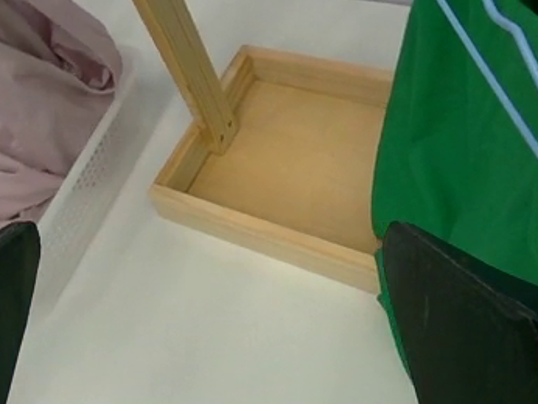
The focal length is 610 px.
Compared with the fingertips, the green garment at 461,176 sits off to the side by 21 centimetres right.
Moving straight along its axis, the tool tip reaches the level of the green garment at 461,176 after 23 centimetres.
